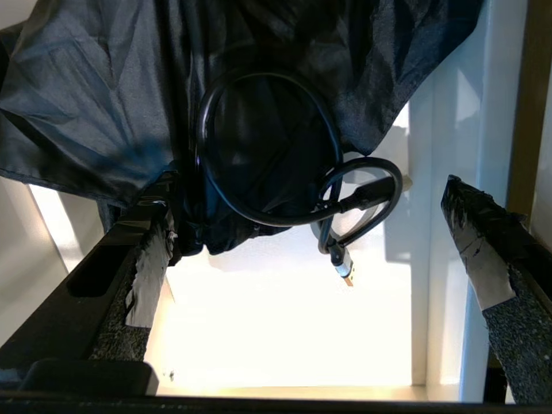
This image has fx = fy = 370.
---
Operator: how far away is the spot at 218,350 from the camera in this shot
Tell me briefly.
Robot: About 274 mm from the camera.
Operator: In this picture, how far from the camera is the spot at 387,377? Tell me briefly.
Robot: Looks like 278 mm.
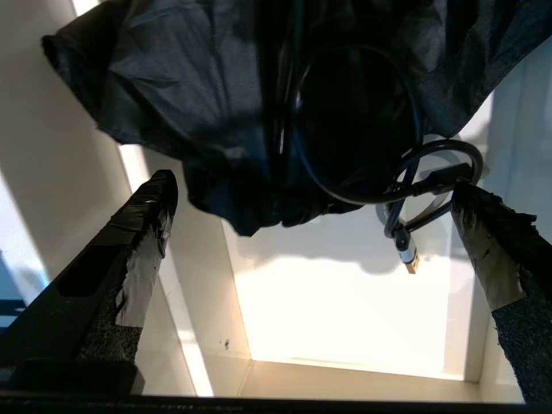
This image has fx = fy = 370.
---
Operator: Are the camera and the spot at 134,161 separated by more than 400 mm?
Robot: no
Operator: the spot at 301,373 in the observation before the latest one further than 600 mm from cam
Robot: no
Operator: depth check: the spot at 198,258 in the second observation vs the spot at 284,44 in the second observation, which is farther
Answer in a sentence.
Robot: The spot at 198,258 in the second observation is farther.
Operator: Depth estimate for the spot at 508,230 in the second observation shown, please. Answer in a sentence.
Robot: I'd say 96 mm.
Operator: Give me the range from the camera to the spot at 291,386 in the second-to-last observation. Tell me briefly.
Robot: About 284 mm.
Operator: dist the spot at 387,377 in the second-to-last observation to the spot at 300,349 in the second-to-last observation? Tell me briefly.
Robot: approx 72 mm
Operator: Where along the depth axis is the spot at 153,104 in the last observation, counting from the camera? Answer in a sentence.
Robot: I'd estimate 137 mm.
